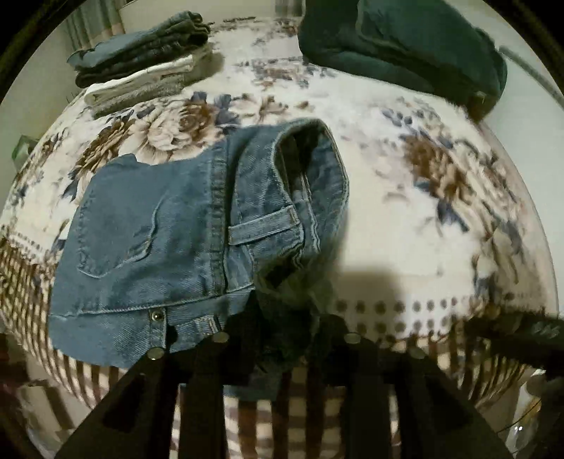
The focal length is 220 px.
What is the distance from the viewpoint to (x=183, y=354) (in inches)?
2.65

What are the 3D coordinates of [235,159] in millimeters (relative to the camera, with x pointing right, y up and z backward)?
(-36, 58, -151)

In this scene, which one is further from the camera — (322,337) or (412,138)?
(412,138)

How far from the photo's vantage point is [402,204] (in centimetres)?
23.1

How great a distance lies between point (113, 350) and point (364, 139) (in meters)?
0.39

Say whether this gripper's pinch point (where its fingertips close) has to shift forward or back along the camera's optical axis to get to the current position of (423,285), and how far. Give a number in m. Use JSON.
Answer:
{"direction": "forward", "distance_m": 0.053}

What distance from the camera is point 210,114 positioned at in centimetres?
30.7

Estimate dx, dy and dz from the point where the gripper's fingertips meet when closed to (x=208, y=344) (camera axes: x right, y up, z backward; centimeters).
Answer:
(-2.8, -0.6, 6.0)

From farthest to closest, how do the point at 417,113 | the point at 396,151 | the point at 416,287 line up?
1. the point at 417,113
2. the point at 396,151
3. the point at 416,287

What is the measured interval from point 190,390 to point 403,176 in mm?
307

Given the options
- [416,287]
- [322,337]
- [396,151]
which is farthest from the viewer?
[396,151]

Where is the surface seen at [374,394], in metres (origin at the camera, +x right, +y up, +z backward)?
(0.027, -0.047, -0.047)

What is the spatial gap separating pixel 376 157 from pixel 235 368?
0.965 feet

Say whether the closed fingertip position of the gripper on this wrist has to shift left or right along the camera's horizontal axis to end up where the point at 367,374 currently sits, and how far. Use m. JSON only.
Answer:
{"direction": "right", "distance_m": 0.028}

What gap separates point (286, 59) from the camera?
41.9 cm

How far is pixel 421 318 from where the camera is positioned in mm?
168

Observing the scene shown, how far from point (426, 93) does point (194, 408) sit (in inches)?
27.35

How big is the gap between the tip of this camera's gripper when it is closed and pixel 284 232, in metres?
0.04

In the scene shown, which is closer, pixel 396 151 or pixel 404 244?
pixel 404 244

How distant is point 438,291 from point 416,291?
0.03m

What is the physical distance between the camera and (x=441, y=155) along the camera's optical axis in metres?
0.28

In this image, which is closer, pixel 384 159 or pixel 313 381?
pixel 313 381

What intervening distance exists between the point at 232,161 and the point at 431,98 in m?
0.60

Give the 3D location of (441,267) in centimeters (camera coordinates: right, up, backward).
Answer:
(17.7, -3.4, -19.2)

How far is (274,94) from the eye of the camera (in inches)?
13.12

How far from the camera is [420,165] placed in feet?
0.87

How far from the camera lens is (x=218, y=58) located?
1.370ft
